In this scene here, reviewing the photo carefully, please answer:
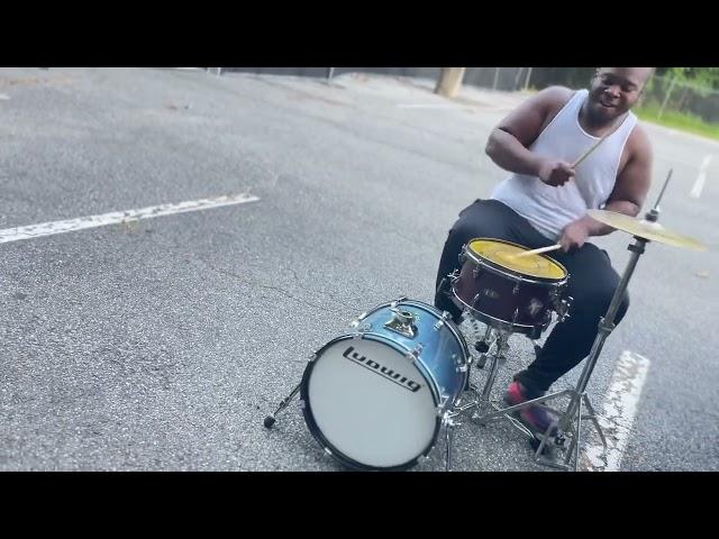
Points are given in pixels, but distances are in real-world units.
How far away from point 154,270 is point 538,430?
2.20 m

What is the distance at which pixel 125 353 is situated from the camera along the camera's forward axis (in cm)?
286

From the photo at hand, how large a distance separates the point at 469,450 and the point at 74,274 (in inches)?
85.8

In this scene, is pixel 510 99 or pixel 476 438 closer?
pixel 476 438

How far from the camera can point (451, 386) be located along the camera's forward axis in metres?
2.37

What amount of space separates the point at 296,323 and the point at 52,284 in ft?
4.03

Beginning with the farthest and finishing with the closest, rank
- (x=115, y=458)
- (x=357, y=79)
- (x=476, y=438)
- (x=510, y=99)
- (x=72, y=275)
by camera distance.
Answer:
1. (x=510, y=99)
2. (x=357, y=79)
3. (x=72, y=275)
4. (x=476, y=438)
5. (x=115, y=458)

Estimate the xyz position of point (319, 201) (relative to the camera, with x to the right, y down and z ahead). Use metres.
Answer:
(-0.33, -0.57, 5.47)

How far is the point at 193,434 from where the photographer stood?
2.47 metres

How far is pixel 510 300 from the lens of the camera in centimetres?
242

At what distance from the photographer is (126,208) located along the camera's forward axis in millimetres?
4418

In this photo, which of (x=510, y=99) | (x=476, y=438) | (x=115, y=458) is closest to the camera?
(x=115, y=458)

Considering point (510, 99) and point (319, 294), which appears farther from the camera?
point (510, 99)

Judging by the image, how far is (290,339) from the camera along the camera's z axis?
3.29m

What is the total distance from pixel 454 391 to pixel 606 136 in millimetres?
1273

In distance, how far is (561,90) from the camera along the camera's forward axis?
308 cm

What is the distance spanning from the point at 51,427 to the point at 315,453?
0.96 metres

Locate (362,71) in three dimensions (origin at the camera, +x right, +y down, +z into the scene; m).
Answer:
(0.06, -4.54, 14.97)

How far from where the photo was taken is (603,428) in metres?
3.14

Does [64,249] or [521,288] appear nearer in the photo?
[521,288]

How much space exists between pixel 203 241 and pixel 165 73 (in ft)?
20.7

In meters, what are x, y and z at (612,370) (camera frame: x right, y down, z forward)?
(1.45, 0.58, 3.75)

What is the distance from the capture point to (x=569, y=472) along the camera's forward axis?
106 inches
